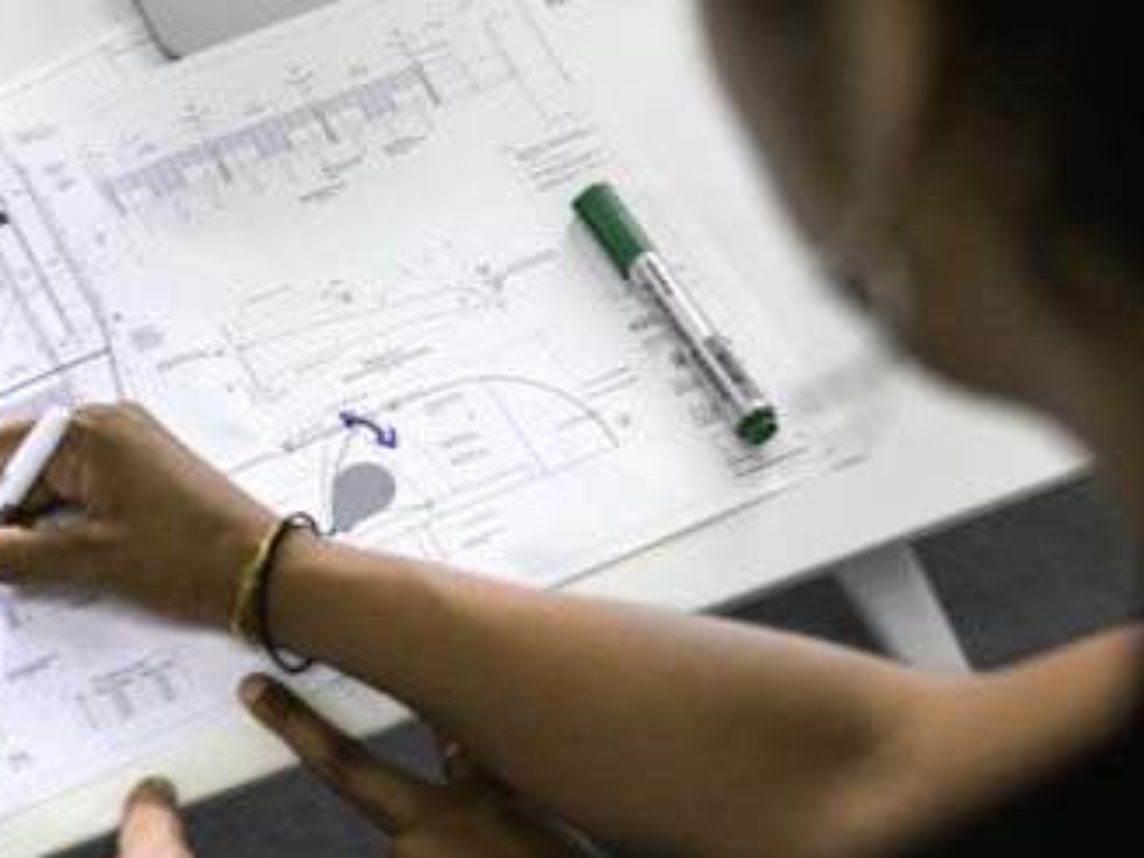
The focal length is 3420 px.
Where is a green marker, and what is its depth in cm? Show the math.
Location: (676, 313)
Edges: (585, 187), (771, 436)
Apparent size = sqrt((771 - 585)**2 + (436 - 187)**2) = 311 px
Actual size ~ 12.9 cm
Depth = focal length * actual size / apparent size = 3420 * 12.9 / 311 = 141.9 cm
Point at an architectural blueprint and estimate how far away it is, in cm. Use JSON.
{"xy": [232, 320], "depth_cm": 143.7}
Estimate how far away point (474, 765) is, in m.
1.38
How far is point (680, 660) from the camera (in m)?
1.32
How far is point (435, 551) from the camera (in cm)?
137.7
